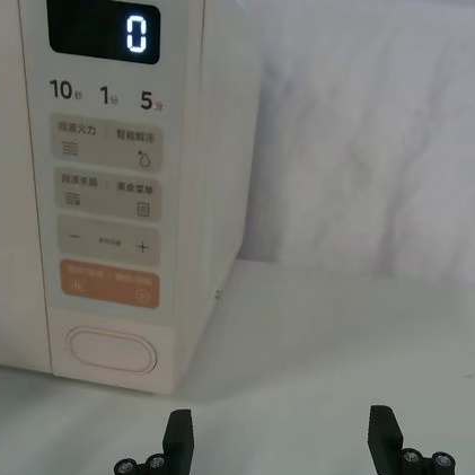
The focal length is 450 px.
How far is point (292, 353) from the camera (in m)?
0.366
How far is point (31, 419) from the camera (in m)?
0.267
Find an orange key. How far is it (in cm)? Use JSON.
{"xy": [108, 284], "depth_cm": 25.3}
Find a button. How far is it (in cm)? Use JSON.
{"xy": [113, 351], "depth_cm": 27.3}
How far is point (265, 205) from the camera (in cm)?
58.7
